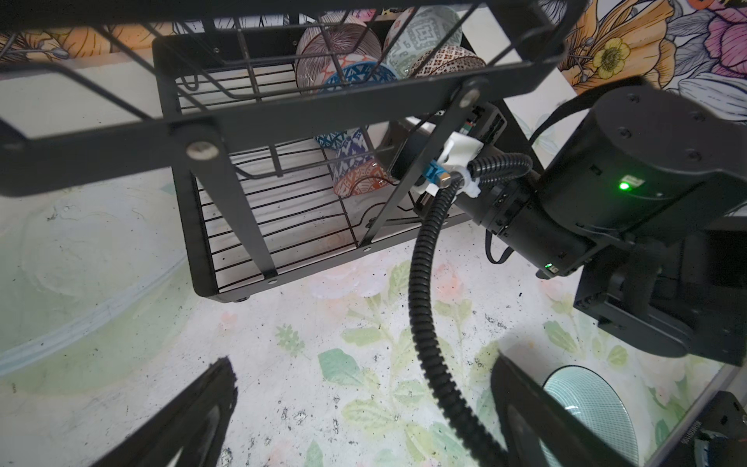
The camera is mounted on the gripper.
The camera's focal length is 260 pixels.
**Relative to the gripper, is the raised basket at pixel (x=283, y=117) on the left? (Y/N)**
Y.

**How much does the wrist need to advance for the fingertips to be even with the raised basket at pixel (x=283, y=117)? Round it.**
1 inch.

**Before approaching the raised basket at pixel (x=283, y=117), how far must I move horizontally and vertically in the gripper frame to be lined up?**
You'd move 0.024 m left and 0.079 m up.

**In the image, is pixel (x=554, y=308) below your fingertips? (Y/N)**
N.

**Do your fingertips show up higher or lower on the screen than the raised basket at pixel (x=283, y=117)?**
The fingertips are lower in the photo.

